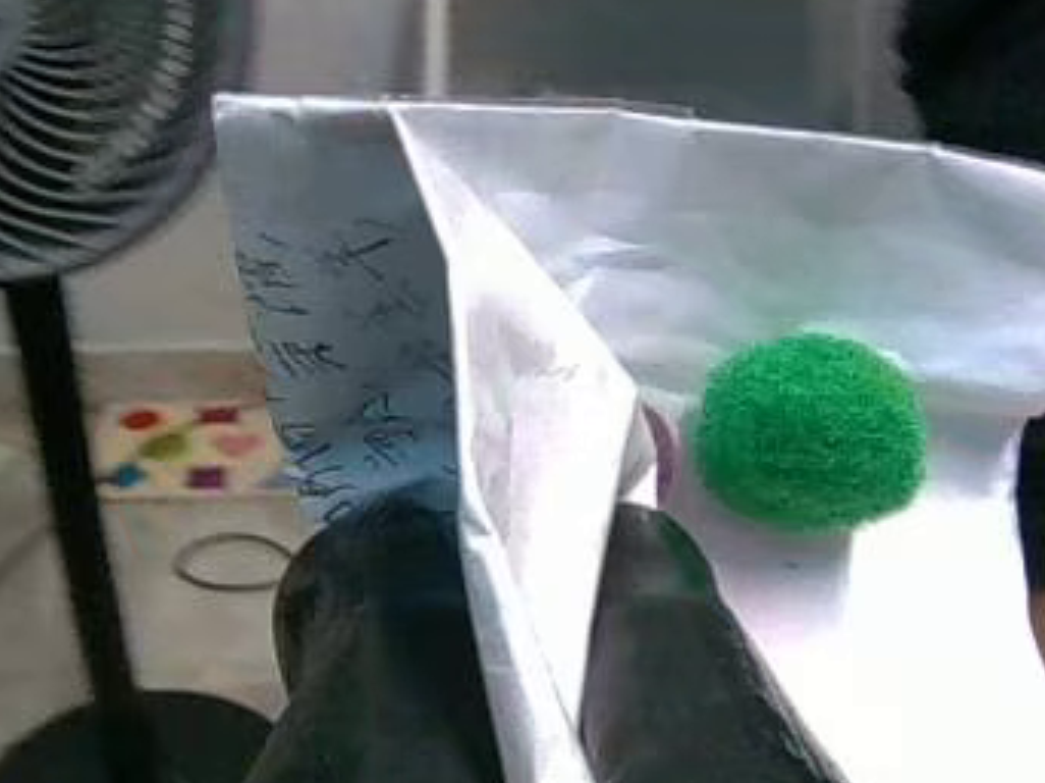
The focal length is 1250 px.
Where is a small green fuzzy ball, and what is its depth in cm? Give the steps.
Position in the image: (814, 429)
Edge pixels: (685, 432), (924, 432)
Size in the image = 924 - 685 = 239 px
Physical size ≈ 2.0 cm
Depth = focal length * physical size / size in the image = 1250 * 2.0 / 239 = 10.5 cm
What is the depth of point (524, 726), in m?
0.06
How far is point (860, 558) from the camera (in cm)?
12.0
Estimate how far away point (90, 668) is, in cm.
88.3
